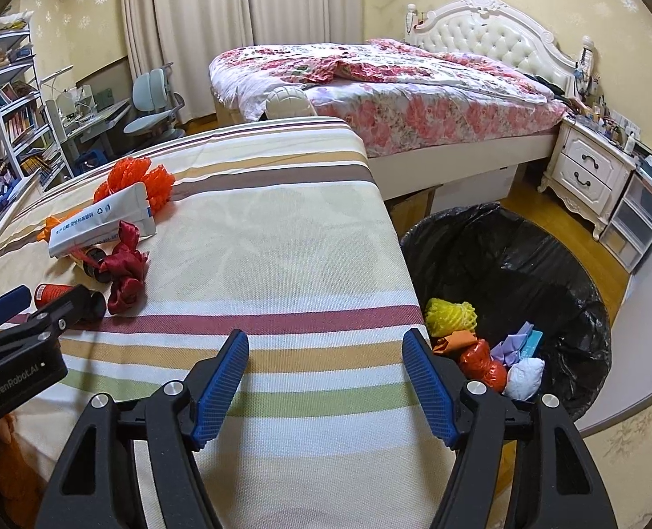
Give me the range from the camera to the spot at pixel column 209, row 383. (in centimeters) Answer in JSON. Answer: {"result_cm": 8.0}
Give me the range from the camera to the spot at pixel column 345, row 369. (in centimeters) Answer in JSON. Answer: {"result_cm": 11.8}
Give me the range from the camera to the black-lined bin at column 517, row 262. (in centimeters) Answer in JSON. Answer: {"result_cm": 29.3}
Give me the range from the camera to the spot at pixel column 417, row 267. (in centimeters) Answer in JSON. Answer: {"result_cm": 30.4}
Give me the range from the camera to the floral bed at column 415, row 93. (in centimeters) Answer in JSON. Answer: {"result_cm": 61.6}
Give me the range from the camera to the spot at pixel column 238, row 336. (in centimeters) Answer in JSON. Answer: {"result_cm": 11.1}
